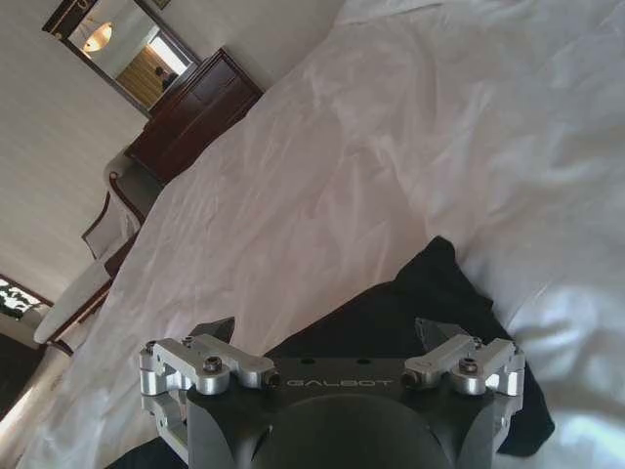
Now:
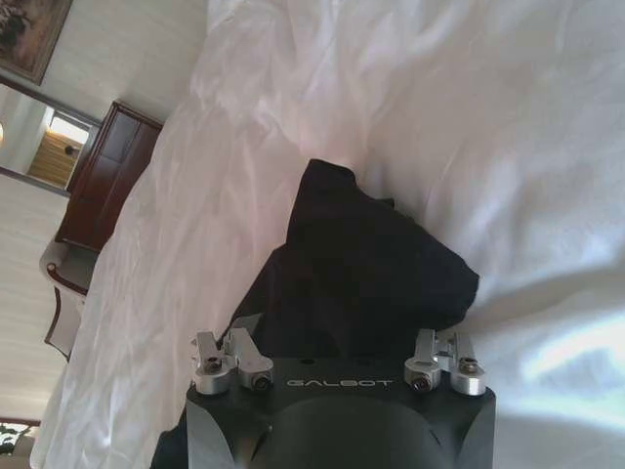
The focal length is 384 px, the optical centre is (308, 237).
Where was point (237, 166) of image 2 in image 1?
[342, 182]
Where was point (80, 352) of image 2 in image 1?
[131, 269]
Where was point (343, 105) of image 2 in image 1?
[464, 188]
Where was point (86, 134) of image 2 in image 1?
[182, 66]
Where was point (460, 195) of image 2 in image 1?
[540, 316]
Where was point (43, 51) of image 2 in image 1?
out of view
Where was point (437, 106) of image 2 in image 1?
[546, 238]
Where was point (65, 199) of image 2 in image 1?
[145, 119]
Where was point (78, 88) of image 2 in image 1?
[193, 23]
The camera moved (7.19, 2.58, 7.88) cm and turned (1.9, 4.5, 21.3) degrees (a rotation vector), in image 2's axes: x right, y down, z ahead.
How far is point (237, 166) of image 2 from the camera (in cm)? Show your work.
Same point in image 1: (342, 182)
Lens distortion: small
With the camera's turn undone = (342, 182) rotated by (-1.9, -4.5, -21.3) degrees = (293, 192)
Parallax in x = 293 - 237 = 56 px
Pixels from centre = 293 - 308 = -15 px
Depth = (focal length * move right - pixels from centre * move ahead) / parallax = (384 * 7.19 - (-15) * 7.88) / 56 = (2760.96 - (-118.2)) / 56 = 2879.16 / 56 = 51.4 cm
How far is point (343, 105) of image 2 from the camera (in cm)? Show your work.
Same point in image 1: (464, 188)
Lens distortion: small
With the camera's turn undone = (464, 188) rotated by (-1.9, -4.5, -21.3) degrees = (405, 156)
Parallax in x = 405 - 343 = 62 px
Pixels from centre = 405 - 308 = 97 px
Depth = (focal length * move right - pixels from centre * move ahead) / parallax = (384 * 7.19 - 97 * 7.88) / 62 = (2760.96 - 764.36) / 62 = 1996.6 / 62 = 32.2 cm
